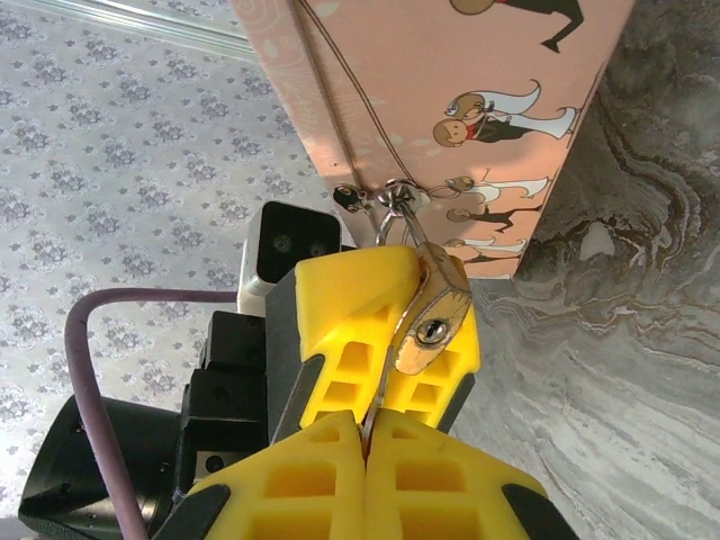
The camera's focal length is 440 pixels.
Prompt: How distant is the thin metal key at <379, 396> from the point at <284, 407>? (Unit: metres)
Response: Close to 0.028 m.

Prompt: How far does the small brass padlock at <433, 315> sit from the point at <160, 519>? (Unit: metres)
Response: About 0.161 m.

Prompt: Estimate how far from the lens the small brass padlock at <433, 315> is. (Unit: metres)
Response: About 0.114 m from the camera.

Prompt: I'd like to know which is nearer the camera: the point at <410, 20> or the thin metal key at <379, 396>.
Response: Looks like the point at <410, 20>.

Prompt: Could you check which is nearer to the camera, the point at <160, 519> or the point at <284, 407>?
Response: Pretty sure it's the point at <284, 407>.

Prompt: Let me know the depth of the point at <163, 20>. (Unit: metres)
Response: Maybe 0.739 m.

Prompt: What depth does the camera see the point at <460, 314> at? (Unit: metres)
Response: Maybe 0.113 m.

